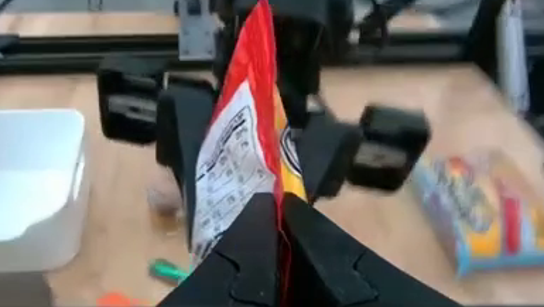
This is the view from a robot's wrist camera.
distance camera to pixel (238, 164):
12.4 cm
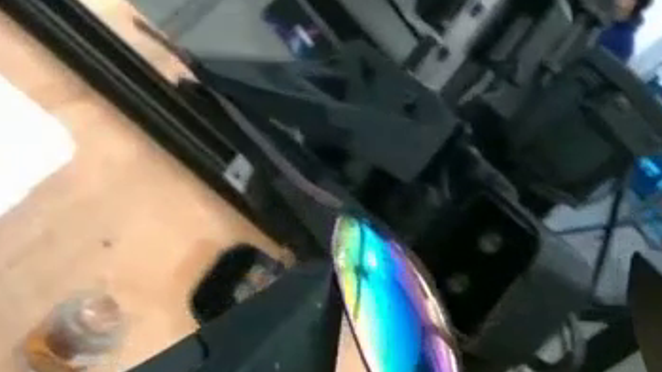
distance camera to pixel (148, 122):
63.1 cm
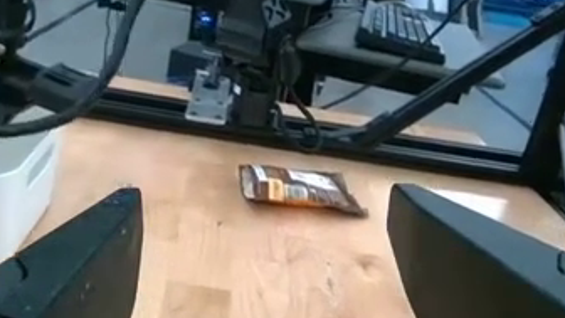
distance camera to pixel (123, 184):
52.0 cm
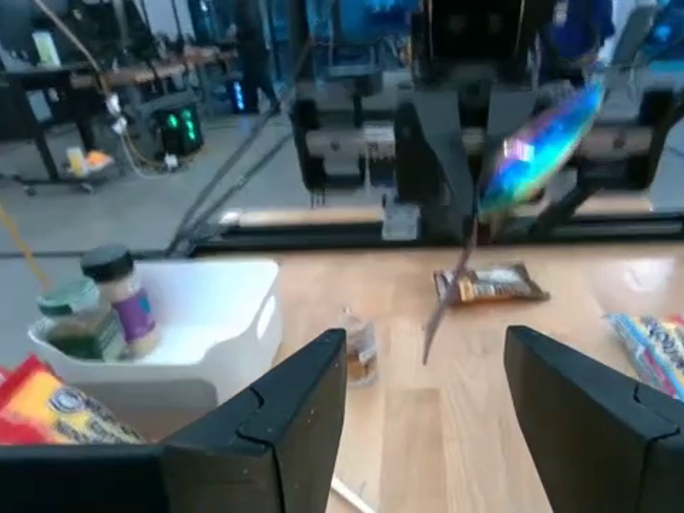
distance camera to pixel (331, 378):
8.6 cm
